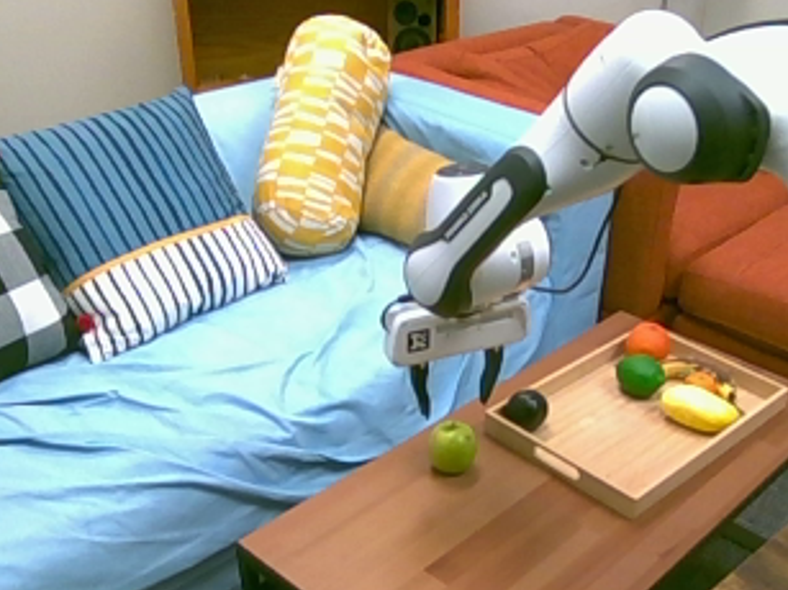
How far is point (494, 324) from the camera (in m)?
1.347
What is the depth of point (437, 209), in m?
1.216
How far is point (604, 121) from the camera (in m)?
0.938
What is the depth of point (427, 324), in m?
1.305
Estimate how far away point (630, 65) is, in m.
0.896
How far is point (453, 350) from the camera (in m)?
1.343
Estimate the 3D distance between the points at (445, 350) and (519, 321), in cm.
10.9
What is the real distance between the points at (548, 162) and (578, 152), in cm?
3.3
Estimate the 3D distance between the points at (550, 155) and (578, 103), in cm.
5.7
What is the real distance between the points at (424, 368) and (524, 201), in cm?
38.6
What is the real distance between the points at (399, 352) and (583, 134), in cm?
43.4
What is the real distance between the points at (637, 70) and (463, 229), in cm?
25.6
